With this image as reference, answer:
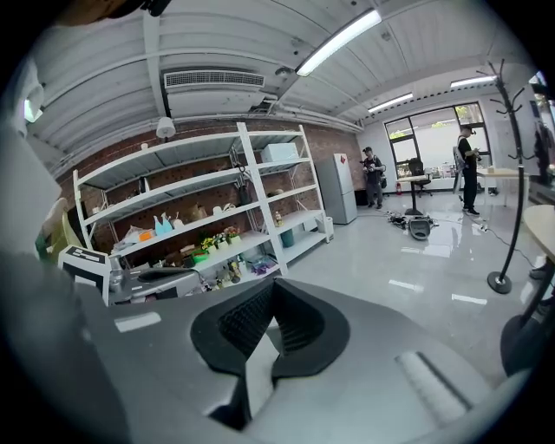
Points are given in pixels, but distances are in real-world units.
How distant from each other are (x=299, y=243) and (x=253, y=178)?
1.119m

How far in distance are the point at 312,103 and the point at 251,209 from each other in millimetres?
2516

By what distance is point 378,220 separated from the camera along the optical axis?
208.3 centimetres

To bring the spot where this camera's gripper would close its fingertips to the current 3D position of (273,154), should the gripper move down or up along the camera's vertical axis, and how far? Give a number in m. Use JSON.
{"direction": "up", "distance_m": 0.807}

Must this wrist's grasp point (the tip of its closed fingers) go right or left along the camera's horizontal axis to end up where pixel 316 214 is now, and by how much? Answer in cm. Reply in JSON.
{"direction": "right", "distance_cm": 53.4}

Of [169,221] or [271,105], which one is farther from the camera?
[271,105]

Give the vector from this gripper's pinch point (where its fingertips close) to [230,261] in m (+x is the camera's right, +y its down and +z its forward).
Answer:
(-0.574, 0.451, 1.410)

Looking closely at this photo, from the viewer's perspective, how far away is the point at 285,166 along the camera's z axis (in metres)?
1.855

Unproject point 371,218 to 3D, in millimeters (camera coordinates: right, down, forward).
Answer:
(1861, -44, 2287)

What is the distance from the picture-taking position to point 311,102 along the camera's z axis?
6.856ft

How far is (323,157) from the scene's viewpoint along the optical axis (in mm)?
2732

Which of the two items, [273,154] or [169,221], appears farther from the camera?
[273,154]

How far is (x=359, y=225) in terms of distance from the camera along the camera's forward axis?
2.176 metres

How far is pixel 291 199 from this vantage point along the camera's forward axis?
7.385ft

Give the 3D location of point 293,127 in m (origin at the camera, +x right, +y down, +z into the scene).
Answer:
(0.308, -1.826, 2.246)

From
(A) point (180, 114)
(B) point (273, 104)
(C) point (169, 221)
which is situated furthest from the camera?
(B) point (273, 104)

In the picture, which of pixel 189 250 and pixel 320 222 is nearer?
pixel 189 250

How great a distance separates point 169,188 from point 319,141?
2.983m

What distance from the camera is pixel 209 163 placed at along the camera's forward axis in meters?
1.533

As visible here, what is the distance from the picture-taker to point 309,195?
2.471 metres

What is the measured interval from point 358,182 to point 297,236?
2979 mm

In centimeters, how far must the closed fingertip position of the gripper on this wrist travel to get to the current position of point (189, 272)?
12.2

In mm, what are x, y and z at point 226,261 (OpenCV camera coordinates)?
(-657, 531, 1591)

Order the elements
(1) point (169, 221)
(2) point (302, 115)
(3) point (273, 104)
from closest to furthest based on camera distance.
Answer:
(1) point (169, 221) < (3) point (273, 104) < (2) point (302, 115)

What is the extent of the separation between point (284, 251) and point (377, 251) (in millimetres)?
1174

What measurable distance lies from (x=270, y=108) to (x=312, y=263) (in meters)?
2.287

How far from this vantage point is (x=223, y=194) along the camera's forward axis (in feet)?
5.442
